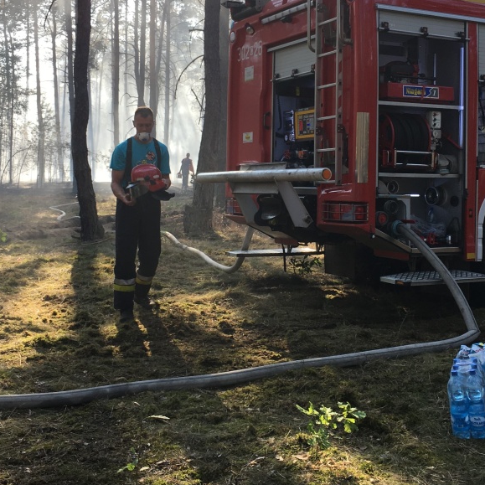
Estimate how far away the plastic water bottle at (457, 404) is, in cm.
371.5
